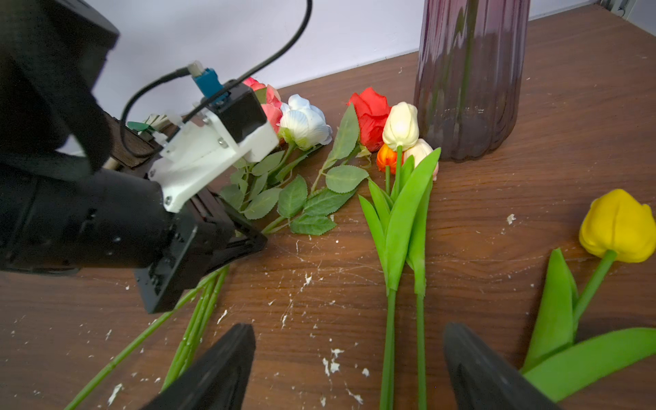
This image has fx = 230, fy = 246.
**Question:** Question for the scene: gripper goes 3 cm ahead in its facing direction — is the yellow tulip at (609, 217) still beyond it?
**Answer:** Yes.

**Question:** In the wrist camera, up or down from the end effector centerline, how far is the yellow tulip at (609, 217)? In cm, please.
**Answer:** From the hand camera's perspective, the yellow tulip at (609, 217) is offset from the gripper centerline by 1.3 cm up.

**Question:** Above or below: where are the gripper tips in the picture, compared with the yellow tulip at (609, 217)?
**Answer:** In the picture, the gripper tips are below the yellow tulip at (609, 217).

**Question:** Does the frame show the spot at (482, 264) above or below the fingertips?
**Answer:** In the frame, the spot at (482, 264) is above the fingertips.

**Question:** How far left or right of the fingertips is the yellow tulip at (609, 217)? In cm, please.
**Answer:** The lateral move that lines the hand up with the yellow tulip at (609, 217) is 17.7 cm to the right.

